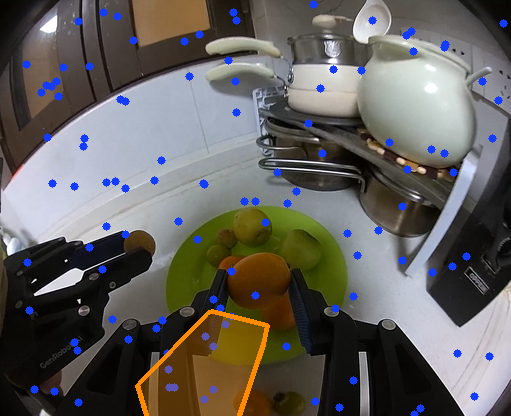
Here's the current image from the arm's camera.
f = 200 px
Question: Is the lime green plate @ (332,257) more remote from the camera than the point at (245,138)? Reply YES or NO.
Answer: NO.

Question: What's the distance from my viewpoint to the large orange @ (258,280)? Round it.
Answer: 0.10 m.

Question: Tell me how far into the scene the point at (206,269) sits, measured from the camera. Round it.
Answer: 0.25 m.

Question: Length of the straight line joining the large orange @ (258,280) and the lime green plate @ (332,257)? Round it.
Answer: 0.15 m.

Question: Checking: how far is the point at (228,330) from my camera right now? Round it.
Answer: 0.18 m.

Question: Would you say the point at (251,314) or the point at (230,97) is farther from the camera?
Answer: The point at (230,97).

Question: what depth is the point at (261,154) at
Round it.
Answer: 0.48 m.

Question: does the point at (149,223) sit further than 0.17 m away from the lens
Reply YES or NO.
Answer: YES.

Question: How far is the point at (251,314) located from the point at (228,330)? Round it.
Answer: 0.03 m.

